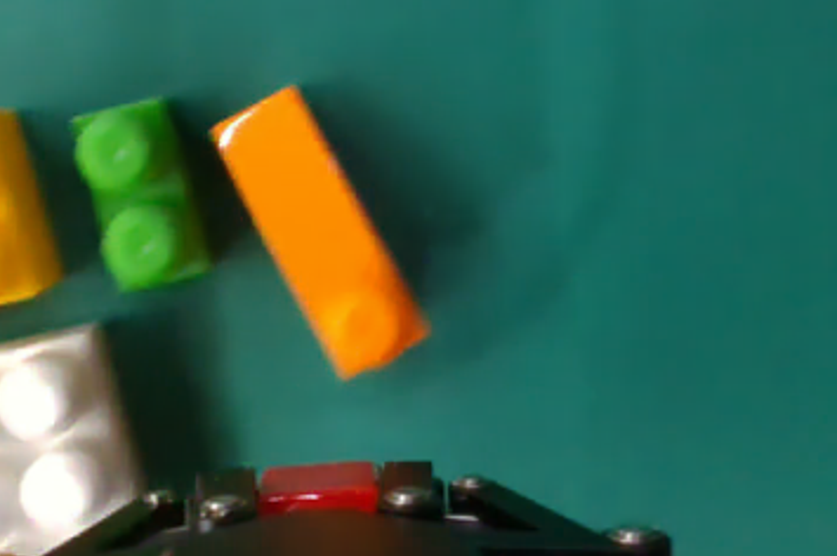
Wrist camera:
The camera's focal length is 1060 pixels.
- How long is the glossy orange brick at pixel (319, 227) at its longest point, in mm?
- 99 mm
- Determine the physical width of the glossy orange brick at pixel (319, 227). [mm]
- 33 mm
